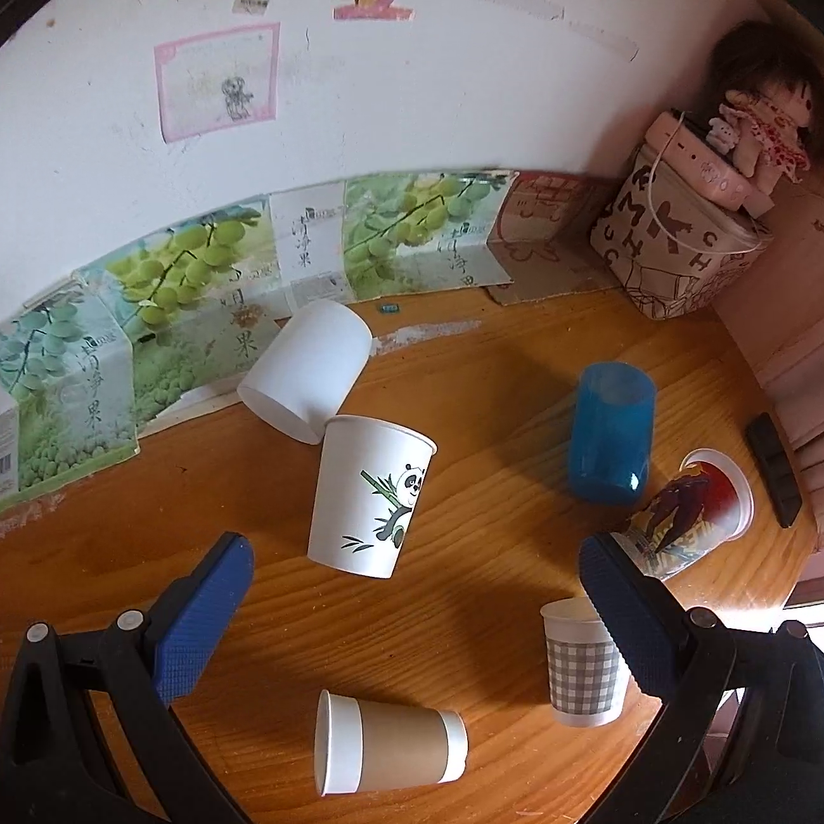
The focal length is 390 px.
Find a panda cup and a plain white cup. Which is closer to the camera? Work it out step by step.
Panda cup: pixel (374, 464), depth ≈ 20.7 cm
Plain white cup: pixel (300, 381), depth ≈ 23.2 cm
Compare the depths: 20.7 < 23.2
Closer to the camera: panda cup
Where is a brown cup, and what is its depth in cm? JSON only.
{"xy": [701, 510], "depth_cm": 22.2}
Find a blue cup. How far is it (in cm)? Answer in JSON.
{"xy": [613, 421], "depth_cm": 25.8}
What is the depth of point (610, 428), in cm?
25.7
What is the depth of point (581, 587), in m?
0.259
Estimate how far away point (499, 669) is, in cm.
22.9
